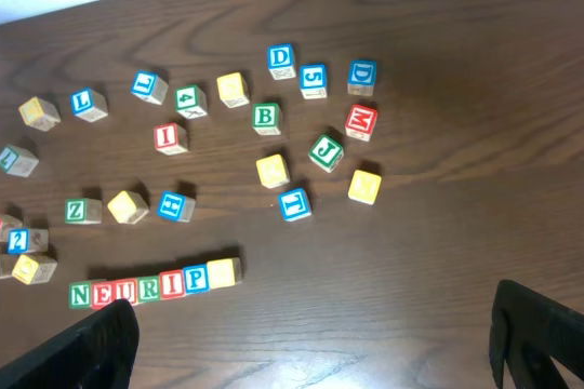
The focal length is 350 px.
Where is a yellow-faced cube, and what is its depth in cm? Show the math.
Location: (366, 183)
Opposite edges: (359, 201), (369, 172)
Span in the image = √((369 − 359)² + (201 − 172)²) = 31 px
Real span ≈ 3.4 cm
Distance from the camera = focal length × real span ÷ span in the image = 350 × 3.4 ÷ 31 = 38.4 cm
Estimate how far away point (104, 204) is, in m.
0.470
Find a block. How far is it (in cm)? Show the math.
Location: (149, 86)
Opposite edges: (145, 101), (154, 73)
Span in the image = √((154 − 145)² + (101 − 73)²) = 29 px
Real span ≈ 3.8 cm
Distance from the camera = focal length × real span ÷ span in the image = 350 × 3.8 ÷ 29 = 45.9 cm
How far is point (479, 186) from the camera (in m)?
0.401
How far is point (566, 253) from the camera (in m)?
0.378
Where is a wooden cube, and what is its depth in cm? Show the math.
Location: (39, 111)
Opposite edges: (26, 124), (52, 105)
Span in the image = √((52 − 26)² + (124 − 105)²) = 32 px
Real span ≈ 4.2 cm
Distance from the camera = focal length × real span ÷ span in the image = 350 × 4.2 ÷ 32 = 45.9 cm
